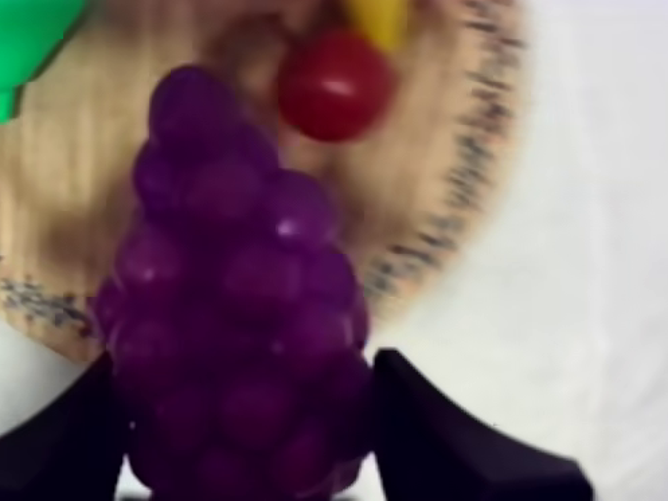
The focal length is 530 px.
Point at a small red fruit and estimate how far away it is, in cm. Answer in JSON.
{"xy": [332, 82], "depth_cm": 18.0}
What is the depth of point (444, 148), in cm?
22.4
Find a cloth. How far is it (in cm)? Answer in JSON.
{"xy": [612, 265], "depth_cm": 26.3}
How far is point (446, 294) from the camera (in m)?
0.25
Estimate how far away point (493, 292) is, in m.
0.26
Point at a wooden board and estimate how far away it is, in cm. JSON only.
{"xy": [452, 198], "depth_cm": 22.9}
